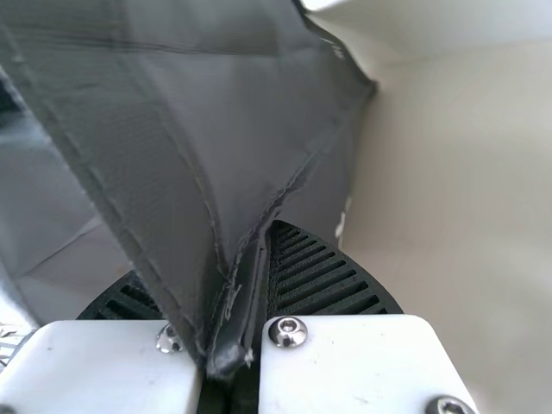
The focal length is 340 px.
### Of the surface at (x=504, y=397) and the surface at (x=423, y=86), which lies nearer to the camera?
The surface at (x=504, y=397).

### Distance of the surface at (x=429, y=183) from the lens (inches)?
11.6 inches.

### Estimate the camera's range to the surface at (x=371, y=41). Measure in inches.
14.6 inches.

### Find the depth of the surface at (x=382, y=19). Measure in inches.
13.3 inches.

### I need to know which is nearer the camera, the surface at (x=398, y=277) or the surface at (x=370, y=201).
The surface at (x=398, y=277).

### What's the 3D distance the surface at (x=429, y=183) to the surface at (x=371, y=41) (inches)?
7.1 inches.

